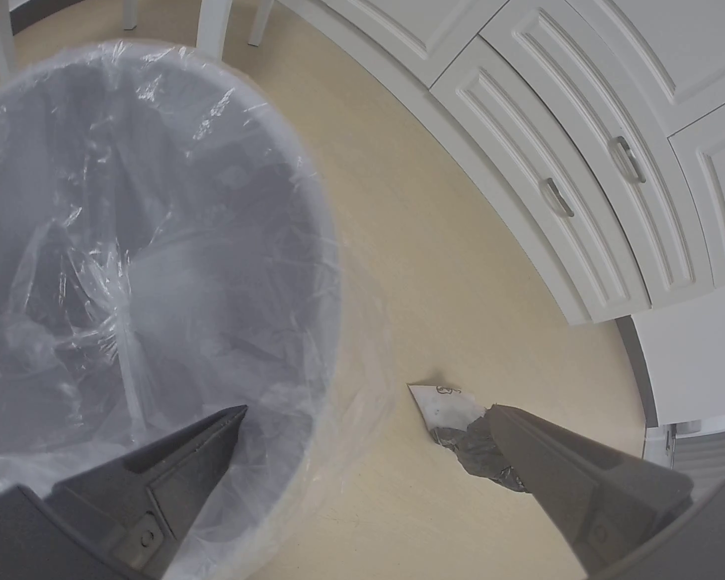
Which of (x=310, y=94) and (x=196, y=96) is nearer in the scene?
(x=196, y=96)

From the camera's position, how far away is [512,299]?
537 millimetres

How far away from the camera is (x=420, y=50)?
456 millimetres

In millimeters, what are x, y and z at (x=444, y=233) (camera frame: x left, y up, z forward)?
(-165, 113, 494)

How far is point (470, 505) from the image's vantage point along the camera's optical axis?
0.34 meters

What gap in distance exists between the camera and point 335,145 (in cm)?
43.8

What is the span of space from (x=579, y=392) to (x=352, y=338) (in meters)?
0.74

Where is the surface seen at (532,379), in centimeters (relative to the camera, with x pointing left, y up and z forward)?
(-37.8, -20.2, 49.3)

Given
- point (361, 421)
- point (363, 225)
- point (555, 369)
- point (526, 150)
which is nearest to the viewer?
point (361, 421)

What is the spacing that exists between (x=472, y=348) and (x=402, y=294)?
17.0cm

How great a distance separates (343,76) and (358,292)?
55.7 cm

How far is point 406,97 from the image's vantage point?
56.9 centimetres

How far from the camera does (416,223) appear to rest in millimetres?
466

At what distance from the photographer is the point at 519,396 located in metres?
0.46

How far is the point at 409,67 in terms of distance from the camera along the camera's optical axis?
50.0cm

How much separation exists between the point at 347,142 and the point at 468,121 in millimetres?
308

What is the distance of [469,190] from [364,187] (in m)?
0.32

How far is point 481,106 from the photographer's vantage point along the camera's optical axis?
0.47 meters

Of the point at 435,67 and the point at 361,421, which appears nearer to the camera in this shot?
the point at 361,421

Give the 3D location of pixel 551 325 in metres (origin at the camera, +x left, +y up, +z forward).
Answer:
(-0.510, -0.099, 0.594)

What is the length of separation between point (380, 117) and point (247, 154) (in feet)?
1.84

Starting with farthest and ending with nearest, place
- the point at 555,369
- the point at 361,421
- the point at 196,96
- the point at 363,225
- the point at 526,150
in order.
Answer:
the point at 555,369
the point at 526,150
the point at 363,225
the point at 361,421
the point at 196,96

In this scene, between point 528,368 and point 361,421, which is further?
point 528,368
